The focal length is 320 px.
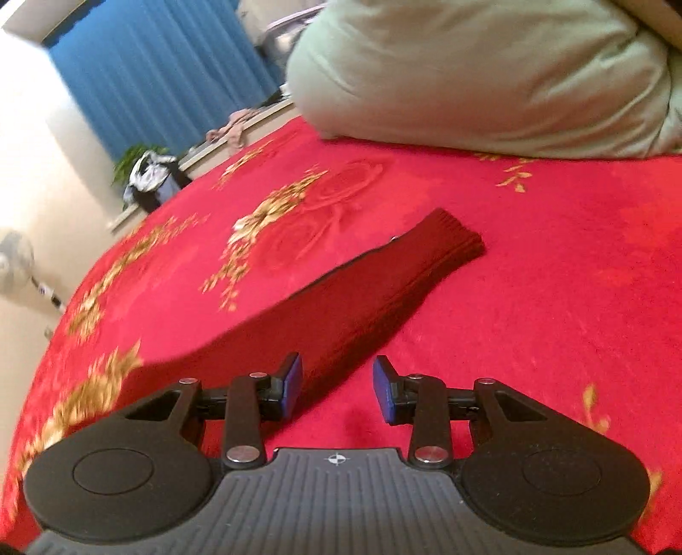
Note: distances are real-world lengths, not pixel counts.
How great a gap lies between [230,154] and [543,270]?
165.7cm

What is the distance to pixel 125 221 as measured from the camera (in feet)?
5.064

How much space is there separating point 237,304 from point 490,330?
27.1cm

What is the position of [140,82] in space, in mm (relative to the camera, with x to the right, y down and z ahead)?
(-1388, -1430, 1585)

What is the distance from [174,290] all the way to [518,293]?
474mm

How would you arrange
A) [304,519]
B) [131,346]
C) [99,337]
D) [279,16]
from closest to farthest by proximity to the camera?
[304,519]
[131,346]
[99,337]
[279,16]

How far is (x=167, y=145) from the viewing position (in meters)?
1.902

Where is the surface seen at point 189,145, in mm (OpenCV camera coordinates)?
(-1058, -1003, 1959)

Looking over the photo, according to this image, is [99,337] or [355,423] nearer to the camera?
[355,423]

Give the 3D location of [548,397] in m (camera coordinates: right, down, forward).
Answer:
(0.121, 0.064, 0.146)

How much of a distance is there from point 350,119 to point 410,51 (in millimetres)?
231

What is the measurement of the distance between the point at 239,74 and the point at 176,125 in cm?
57.4

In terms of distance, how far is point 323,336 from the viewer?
23.4 centimetres

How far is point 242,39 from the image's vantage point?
1642 millimetres

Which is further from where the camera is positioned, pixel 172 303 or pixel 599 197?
pixel 172 303

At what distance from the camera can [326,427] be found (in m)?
0.197

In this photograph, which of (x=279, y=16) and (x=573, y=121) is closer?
(x=573, y=121)

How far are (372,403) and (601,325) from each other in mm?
164

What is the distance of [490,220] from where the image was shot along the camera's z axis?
0.279 meters

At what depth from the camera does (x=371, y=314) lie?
0.230m

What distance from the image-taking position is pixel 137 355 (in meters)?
0.379

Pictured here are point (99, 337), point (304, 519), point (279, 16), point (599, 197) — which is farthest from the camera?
point (279, 16)

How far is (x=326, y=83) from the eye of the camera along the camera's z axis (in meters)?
0.482
